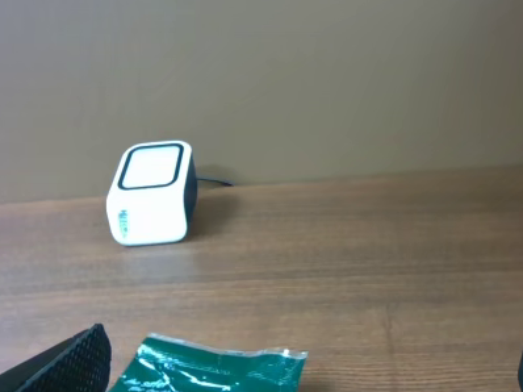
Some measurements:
If I'm the end effector, what's the offset to the green glove packet seen at 192,388 from my fingertips?

Approximately 85mm to the left, 170mm down and 136mm forward.

State the lateral offset of the white barcode scanner seen at 151,200 with respect to the gripper tips.

191mm to the left to line up with the white barcode scanner seen at 151,200.

How far forward must the end effector still travel before its fingertips come level with the white barcode scanner seen at 151,200?

369mm from the fingertips.

